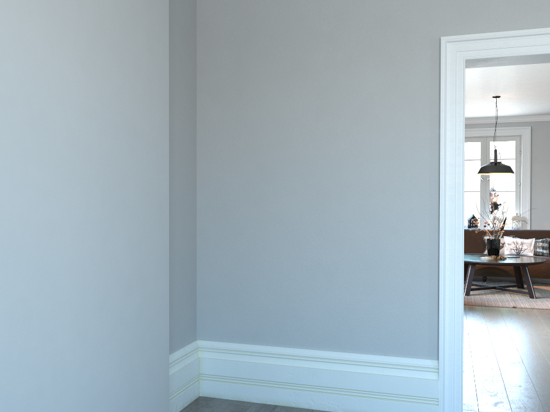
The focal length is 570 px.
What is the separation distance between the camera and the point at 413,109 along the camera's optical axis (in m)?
3.32

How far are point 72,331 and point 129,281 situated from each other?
0.41 metres

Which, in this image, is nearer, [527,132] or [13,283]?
[13,283]

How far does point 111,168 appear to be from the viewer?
2297 millimetres

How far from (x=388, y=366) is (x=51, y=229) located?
7.15 ft

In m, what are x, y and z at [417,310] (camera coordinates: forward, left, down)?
(3.32, -0.83, 0.61)

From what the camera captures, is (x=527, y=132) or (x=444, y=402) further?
(x=527, y=132)

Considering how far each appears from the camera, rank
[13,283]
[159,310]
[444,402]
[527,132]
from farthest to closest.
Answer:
[527,132] → [444,402] → [159,310] → [13,283]

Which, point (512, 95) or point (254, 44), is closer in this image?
point (254, 44)

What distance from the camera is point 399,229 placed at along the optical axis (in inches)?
132

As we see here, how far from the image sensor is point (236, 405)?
351 centimetres

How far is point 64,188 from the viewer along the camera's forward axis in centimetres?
202

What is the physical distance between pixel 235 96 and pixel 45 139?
1.87m

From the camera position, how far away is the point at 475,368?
14.3 ft

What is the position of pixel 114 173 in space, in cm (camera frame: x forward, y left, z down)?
(232, 66, -14)

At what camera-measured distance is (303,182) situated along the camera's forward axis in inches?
138

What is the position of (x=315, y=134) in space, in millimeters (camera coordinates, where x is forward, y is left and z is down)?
(3489, -251, -437)

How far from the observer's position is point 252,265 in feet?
11.9

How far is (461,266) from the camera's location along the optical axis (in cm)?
323

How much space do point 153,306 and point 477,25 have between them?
2.33m

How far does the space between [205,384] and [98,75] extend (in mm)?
2231

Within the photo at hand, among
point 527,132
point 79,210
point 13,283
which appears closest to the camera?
point 13,283

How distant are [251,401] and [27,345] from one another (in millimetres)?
2020
